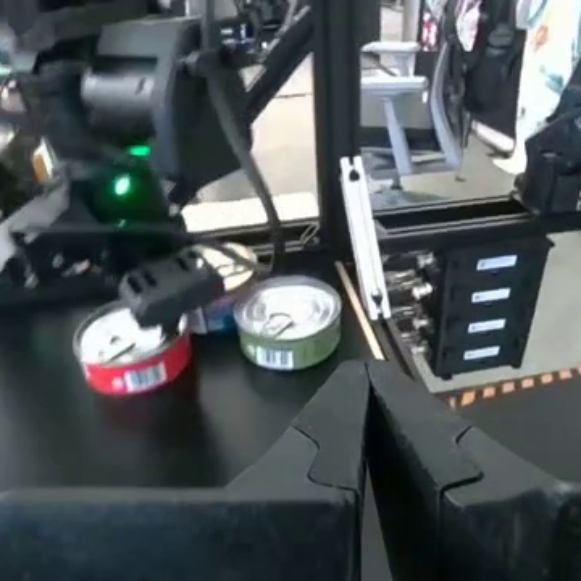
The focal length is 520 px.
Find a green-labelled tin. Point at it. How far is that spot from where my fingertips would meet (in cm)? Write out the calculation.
Where the fingertips would meet: pixel (369, 386), depth ≈ 11.0 cm
Green-labelled tin: pixel (288, 321), depth ≈ 41.7 cm
Ahead = object depth − fingertip depth = 41.7 − 11.0 = 30.7 cm
Right of the fingertips ≈ -3.7 cm
Down from the fingertips ≈ 0.3 cm
Straight-line distance = √(ahead² + right² + down²) = √(30.7² + (-3.7)² + 0.3²) = 30.9 cm
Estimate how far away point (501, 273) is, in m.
0.580
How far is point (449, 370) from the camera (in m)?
0.648
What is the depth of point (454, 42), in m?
1.958
